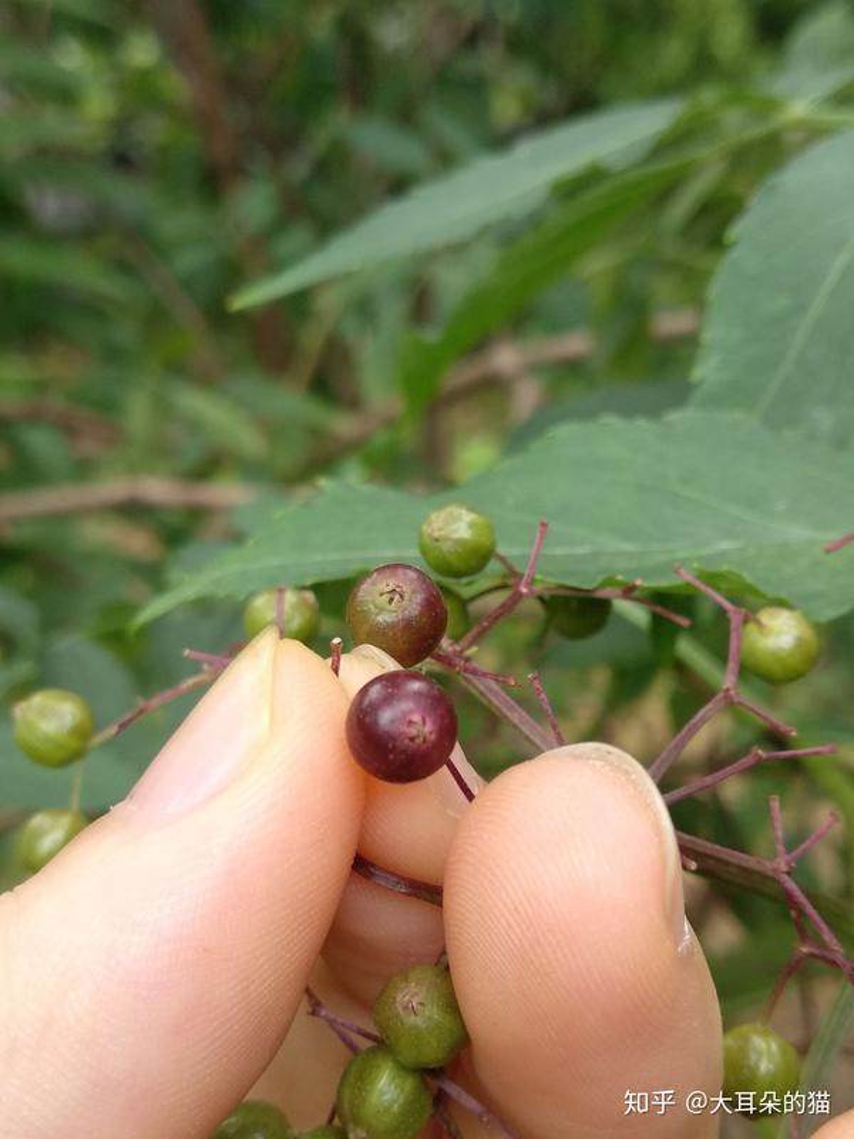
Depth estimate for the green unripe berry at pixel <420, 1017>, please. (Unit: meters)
The depth is 0.093 meters.
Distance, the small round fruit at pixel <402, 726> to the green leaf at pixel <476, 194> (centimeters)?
It comes to 7.4 centimeters.
